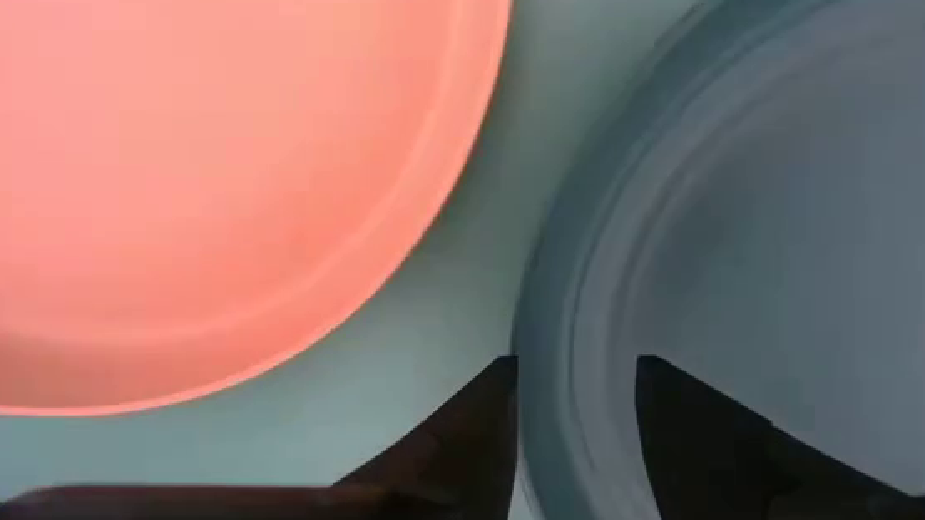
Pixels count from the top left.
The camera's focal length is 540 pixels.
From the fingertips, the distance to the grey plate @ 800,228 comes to eight centimetres.
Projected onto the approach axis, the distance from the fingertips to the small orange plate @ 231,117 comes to three centimetres.
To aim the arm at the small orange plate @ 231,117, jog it eight centimetres left and five centimetres up.
